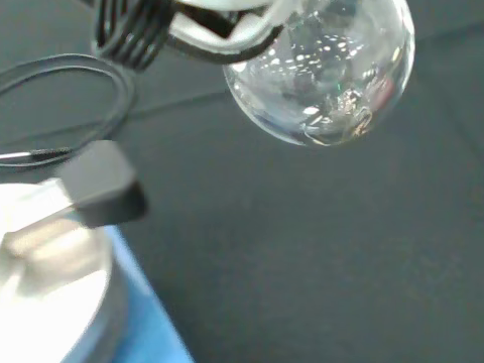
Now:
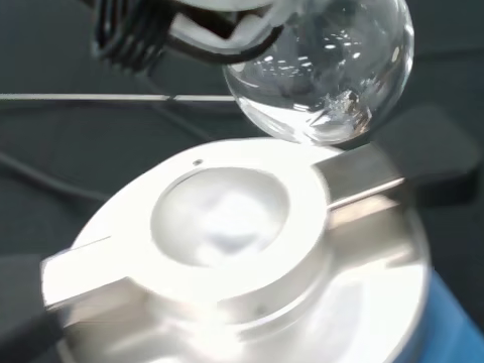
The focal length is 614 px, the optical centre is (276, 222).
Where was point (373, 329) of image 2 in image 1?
[52, 334]
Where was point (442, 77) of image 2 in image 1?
[213, 117]
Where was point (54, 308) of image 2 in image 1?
out of view
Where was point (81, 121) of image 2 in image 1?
out of view
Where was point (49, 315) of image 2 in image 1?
out of view
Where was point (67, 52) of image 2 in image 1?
out of view
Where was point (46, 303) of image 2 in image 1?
out of view
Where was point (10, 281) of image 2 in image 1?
out of view
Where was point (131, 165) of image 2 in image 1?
out of view
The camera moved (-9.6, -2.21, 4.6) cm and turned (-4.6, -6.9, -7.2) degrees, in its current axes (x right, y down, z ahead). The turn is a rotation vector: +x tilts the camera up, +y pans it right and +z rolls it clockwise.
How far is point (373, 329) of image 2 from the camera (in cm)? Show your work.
Match in image 1: (52, 334)
Lens distortion: small
Without the rotation = (52, 334) rotated by (4.6, 6.9, 7.2) degrees = (126, 258)
Shift in x = 126 − 373 = -247 px
Pixels from centre = 126 − 276 = -150 px
Depth = (focal length × move right − pixels from centre × move ahead) / shift = (614 × (-9.6) − (-150) × 4.6) / (-247) = (-5894.4 − (-690)) / (-247) = -5204.4 / (-247) = 21.1 cm
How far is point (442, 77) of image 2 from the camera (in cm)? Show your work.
Match in image 1: (213, 117)
Lens distortion: small
Without the rotation = (213, 117) rotated by (4.6, 6.9, 7.2) degrees = (304, 63)
Shift in x = 304 − 442 = -138 px
Pixels from centre = 304 − 276 = 28 px
Depth = (focal length × move right − pixels from centre × move ahead) / shift = (614 × (-9.6) − 28 × 4.6) / (-138) = (-5894.4 − 128.8) / (-138) = -6023.2 / (-138) = 43.6 cm
